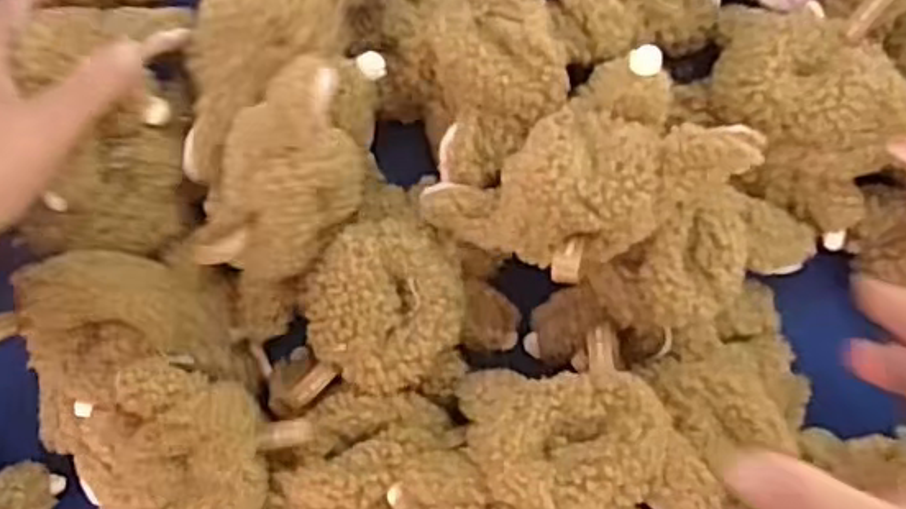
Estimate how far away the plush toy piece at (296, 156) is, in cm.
42.1
